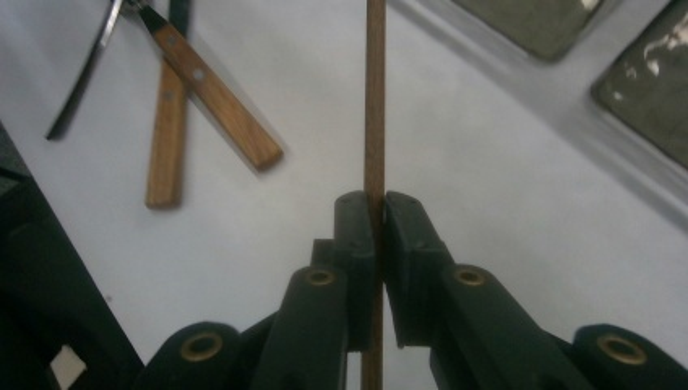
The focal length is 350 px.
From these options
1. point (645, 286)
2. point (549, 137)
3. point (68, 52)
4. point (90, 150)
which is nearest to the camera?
point (645, 286)

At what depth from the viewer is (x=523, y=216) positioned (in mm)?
162

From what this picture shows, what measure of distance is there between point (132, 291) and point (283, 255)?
0.074m

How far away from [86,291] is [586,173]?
24.7cm

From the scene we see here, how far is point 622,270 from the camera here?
0.151 m

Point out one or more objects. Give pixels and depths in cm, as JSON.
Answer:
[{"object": "thin wooden stick", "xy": [374, 98], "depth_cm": 8.9}]

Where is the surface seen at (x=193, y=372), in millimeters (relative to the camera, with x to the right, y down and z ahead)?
(-21, 25, 49)

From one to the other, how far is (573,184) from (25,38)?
332 millimetres

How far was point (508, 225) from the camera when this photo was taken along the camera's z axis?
0.531ft

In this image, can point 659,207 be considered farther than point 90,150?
No

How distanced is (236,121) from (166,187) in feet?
0.154

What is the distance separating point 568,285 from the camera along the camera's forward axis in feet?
0.497

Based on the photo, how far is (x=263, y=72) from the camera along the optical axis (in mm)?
200

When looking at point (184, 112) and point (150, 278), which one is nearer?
point (150, 278)

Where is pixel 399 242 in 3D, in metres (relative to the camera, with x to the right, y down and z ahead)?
(0.012, 0.010, 0.077)

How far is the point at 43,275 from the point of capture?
0.809ft

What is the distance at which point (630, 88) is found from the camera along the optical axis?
0.509ft

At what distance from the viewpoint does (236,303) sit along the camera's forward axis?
16.2 cm
